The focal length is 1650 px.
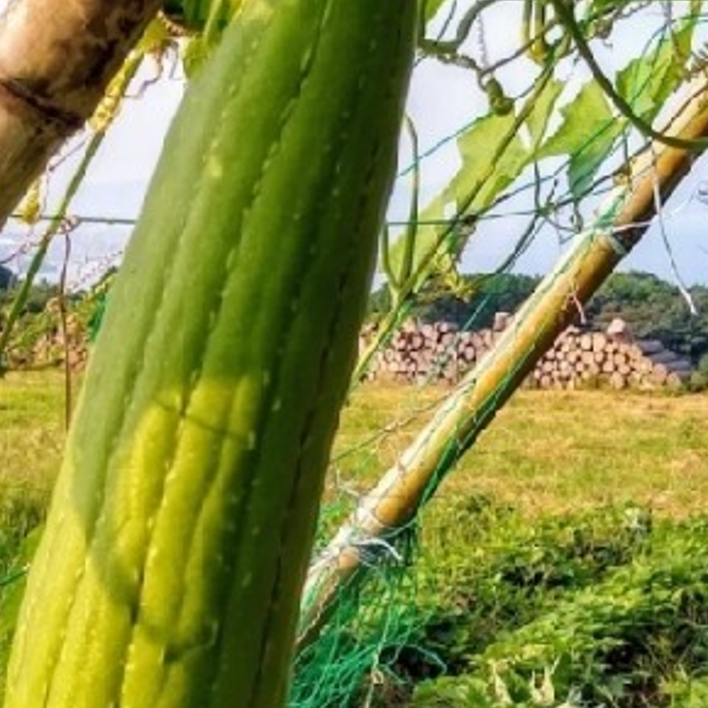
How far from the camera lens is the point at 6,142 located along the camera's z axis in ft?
1.79

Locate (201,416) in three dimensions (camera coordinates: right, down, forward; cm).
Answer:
(-5, 2, 50)

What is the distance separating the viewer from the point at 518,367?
4.84 ft

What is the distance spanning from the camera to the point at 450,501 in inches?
340

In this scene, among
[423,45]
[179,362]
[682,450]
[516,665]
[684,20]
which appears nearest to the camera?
[179,362]

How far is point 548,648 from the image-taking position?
4.75 metres

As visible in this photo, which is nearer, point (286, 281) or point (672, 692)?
point (286, 281)

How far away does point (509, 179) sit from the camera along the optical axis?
1580 millimetres

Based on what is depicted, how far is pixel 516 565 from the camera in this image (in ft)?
20.6

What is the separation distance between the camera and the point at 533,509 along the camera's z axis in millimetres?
9110

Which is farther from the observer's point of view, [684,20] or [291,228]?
[684,20]

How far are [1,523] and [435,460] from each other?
6899 mm

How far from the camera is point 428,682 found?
456 centimetres

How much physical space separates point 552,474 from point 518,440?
1.50 metres

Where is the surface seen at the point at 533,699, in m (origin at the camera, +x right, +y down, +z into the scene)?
(0.46, 0.89, 4.28)

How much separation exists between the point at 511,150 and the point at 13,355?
2.15ft

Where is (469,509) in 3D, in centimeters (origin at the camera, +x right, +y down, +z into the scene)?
(58, 78, 837)

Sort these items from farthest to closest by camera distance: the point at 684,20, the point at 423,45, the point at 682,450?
the point at 682,450, the point at 684,20, the point at 423,45

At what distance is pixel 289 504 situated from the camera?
20.1 inches

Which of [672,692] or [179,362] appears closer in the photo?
[179,362]

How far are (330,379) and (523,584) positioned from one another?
5.81 metres

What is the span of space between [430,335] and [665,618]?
5.15m

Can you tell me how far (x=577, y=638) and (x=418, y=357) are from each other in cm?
631
